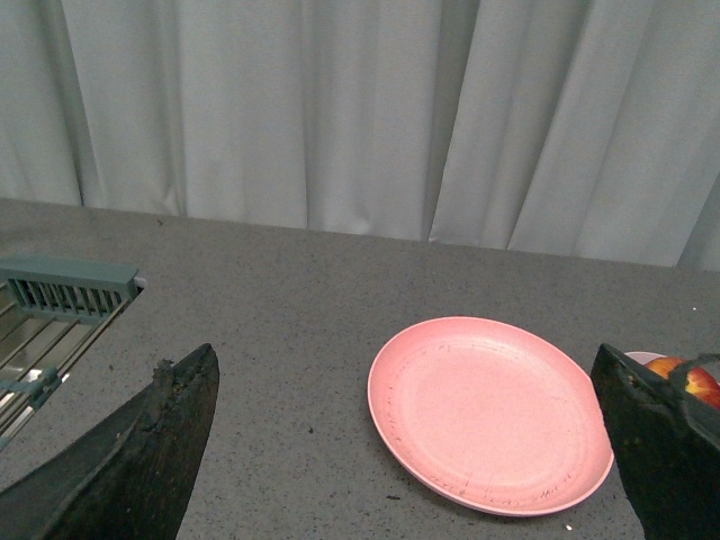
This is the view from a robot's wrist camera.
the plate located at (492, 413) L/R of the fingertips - Right.
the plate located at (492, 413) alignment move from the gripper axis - Right: 120 mm, down: 268 mm.
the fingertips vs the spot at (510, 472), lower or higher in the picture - Higher.
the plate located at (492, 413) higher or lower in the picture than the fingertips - Lower.
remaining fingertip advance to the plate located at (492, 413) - 233 mm.
